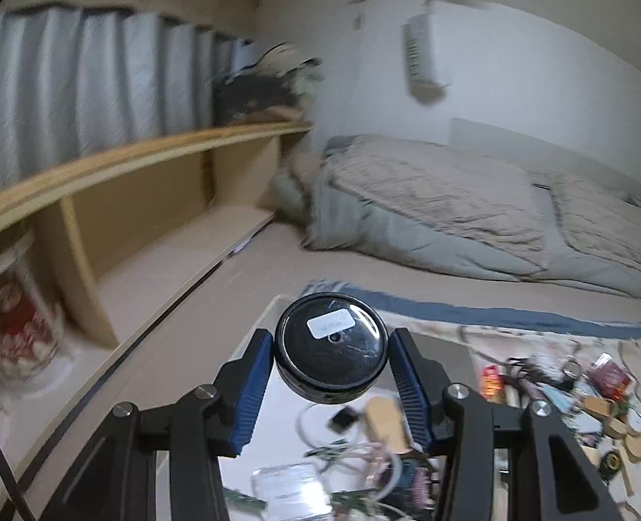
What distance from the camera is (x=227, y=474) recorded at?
240 mm

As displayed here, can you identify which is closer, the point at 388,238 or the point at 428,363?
the point at 428,363

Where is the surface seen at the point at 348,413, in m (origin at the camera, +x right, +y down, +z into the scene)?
(0.033, 0.187, 0.321)

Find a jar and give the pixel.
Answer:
(23, 317)

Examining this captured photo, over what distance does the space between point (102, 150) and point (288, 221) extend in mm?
619

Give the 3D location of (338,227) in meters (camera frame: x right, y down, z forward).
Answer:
(0.047, -0.084, 0.743)

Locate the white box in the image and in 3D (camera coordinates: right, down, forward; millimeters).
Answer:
[279,416], at (-52, 195, 325)

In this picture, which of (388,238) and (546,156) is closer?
(388,238)

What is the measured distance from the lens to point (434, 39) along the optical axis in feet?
2.483

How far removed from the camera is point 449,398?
0.232ft

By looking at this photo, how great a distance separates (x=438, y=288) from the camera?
66.2 cm

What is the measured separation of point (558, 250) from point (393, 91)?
833 millimetres

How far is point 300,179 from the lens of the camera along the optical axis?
0.831 meters

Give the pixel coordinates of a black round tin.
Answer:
(332, 364)

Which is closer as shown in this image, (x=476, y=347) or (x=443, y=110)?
(x=476, y=347)

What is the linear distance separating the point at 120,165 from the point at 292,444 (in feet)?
1.436

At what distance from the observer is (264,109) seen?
92.4 cm

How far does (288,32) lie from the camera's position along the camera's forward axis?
3.136ft

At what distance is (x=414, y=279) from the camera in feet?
2.266

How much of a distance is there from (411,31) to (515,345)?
106.6 cm
